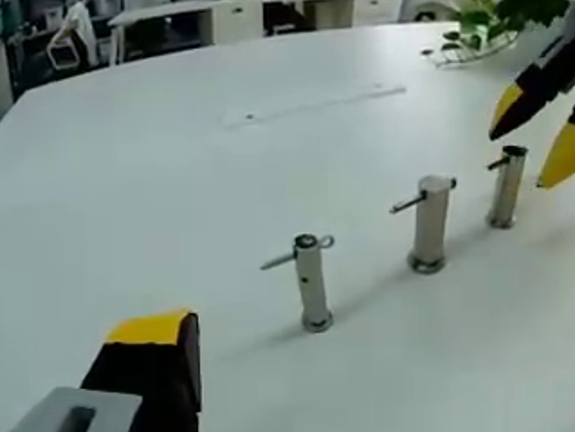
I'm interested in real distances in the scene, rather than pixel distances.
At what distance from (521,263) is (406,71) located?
51.7cm

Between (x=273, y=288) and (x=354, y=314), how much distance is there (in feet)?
0.183

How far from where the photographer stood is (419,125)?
1.448 ft

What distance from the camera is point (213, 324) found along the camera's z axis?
0.751 ft

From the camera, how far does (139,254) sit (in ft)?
0.943

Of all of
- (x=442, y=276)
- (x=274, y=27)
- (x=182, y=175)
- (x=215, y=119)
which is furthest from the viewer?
(x=274, y=27)

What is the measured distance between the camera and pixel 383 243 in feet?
0.892

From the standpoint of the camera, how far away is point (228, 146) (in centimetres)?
42.8

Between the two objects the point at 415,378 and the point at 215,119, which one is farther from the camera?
the point at 215,119

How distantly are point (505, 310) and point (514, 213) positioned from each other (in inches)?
4.45

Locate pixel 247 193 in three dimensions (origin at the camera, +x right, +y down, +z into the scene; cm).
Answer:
(-3.6, -1.9, 34.6)

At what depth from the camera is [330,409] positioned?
0.176 m

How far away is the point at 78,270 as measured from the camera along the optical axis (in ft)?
0.899

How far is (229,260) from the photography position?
0.275m

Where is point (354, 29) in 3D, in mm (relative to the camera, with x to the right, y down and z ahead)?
(188, -577, 1076)

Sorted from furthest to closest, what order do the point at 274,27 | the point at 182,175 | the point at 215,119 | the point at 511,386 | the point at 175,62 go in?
the point at 274,27 → the point at 175,62 → the point at 215,119 → the point at 182,175 → the point at 511,386

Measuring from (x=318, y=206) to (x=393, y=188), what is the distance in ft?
0.235

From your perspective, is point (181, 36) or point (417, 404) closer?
point (417, 404)

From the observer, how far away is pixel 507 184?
247mm

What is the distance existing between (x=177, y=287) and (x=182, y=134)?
26.6 centimetres

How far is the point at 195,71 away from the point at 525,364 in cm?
75.8

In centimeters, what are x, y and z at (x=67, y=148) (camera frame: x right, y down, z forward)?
(-31.7, -7.5, 47.1)

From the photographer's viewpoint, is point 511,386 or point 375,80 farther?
point 375,80
